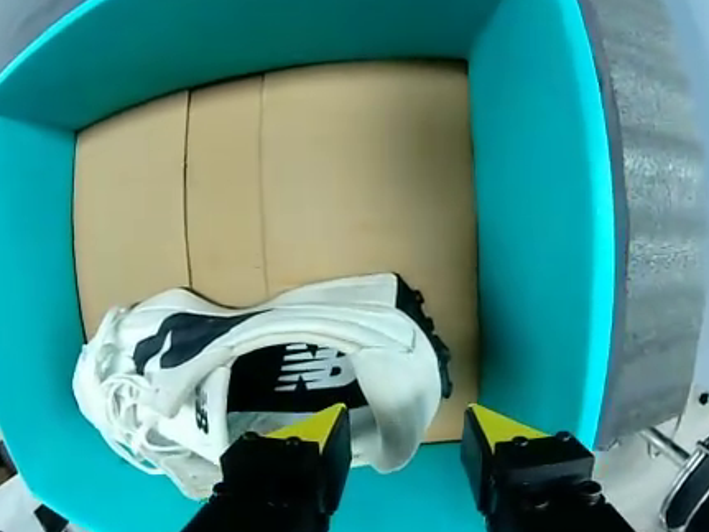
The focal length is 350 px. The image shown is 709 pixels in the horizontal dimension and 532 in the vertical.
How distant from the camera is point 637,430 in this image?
228mm

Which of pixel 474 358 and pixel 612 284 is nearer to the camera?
pixel 612 284

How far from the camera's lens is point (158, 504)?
0.545ft

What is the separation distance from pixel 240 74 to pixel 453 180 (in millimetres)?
175

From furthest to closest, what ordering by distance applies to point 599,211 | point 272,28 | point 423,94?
point 423,94, point 272,28, point 599,211

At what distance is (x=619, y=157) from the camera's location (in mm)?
210

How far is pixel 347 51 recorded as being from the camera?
20.2 centimetres

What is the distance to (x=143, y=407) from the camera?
0.500 ft

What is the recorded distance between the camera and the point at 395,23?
167 millimetres

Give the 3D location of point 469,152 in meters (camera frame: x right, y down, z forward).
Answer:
(0.075, -0.077, 0.216)

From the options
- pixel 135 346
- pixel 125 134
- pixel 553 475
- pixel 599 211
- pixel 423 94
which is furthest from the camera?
pixel 125 134

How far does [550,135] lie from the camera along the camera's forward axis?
11.0 centimetres

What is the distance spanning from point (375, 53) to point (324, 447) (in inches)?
9.01

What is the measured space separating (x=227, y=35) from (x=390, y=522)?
29.8 cm

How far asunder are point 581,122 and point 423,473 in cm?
22.4

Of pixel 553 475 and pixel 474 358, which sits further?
pixel 474 358

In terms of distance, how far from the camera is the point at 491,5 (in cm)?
13.8

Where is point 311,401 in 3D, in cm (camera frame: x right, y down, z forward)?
(-2.7, 7.9, 19.5)

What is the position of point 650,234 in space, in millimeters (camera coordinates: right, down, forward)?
(246, -29, 213)

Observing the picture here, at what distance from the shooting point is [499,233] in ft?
0.587

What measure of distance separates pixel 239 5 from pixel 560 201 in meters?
0.178

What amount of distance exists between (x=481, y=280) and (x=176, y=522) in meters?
0.258

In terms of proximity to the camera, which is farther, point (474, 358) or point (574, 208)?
point (474, 358)
